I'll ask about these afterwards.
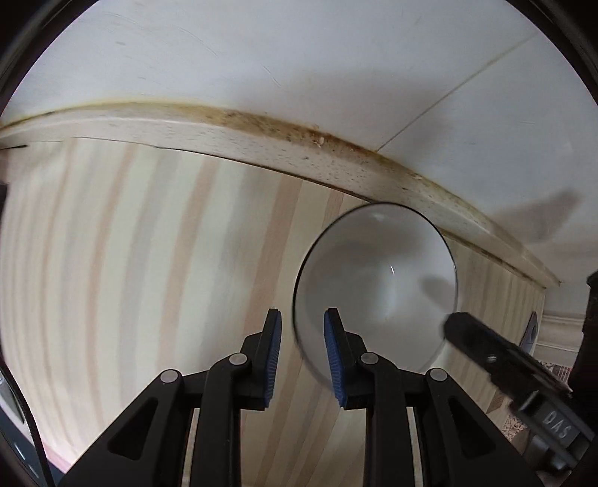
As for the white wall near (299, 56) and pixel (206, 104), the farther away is pixel (206, 104).
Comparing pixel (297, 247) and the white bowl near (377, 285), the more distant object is pixel (297, 247).
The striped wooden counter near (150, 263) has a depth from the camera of 14 cm.
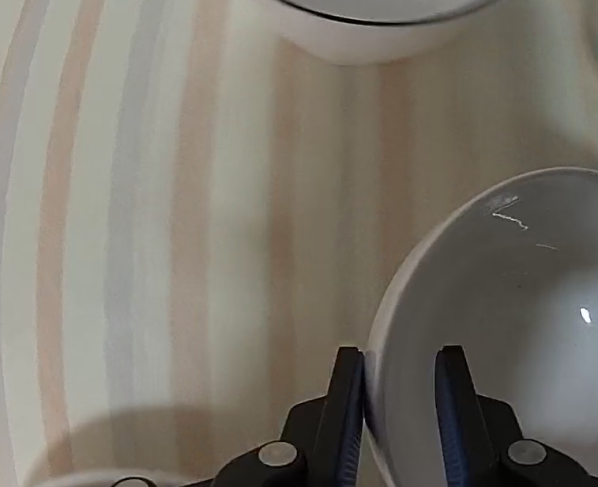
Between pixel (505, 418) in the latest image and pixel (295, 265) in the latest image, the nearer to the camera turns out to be pixel (505, 418) in the latest image.
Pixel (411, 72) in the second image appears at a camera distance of 21 cm.
